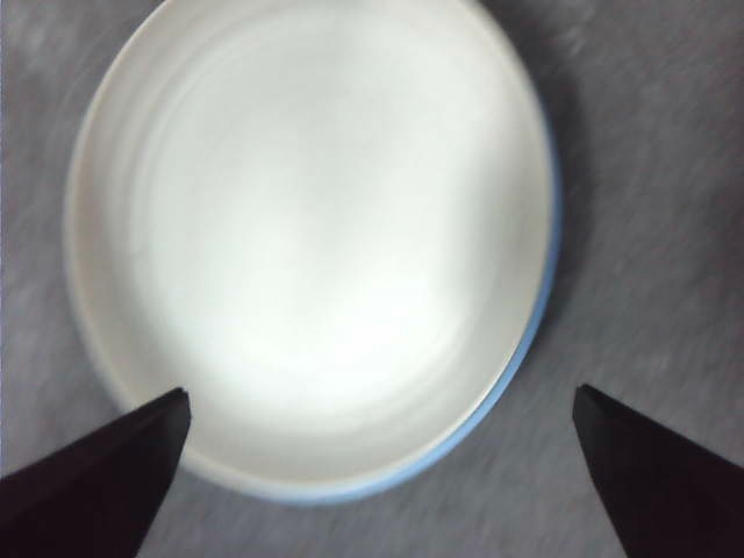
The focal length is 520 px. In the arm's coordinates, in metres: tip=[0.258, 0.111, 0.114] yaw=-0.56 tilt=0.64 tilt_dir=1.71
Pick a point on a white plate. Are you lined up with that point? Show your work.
White plate: at (310, 241)
Spot straight below the gripper: (470, 379)
Error right in the picture: about -0.071 m
Error up in the picture: about 0.056 m
Picture right, in the arm's axes = (cos(yaw), sin(yaw)) = (cos(-0.56), sin(-0.56)) = (0.847, -0.531)
Picture up, in the arm's axes = (-sin(yaw), cos(yaw)) = (0.531, 0.847)
Move = error right * picture right + error up * picture up = -0.071 * (0.847, -0.531) + 0.056 * (0.531, 0.847) = (-0.030, 0.085) m
Target = tip + move = (0.258, 0.111) + (-0.030, 0.085) = (0.228, 0.196) m
Length of the move = sqrt((-0.030)^2 + 0.085^2) = 0.090 m
Lined up (within 0.02 m)? 0.090 >= 0.02, so no
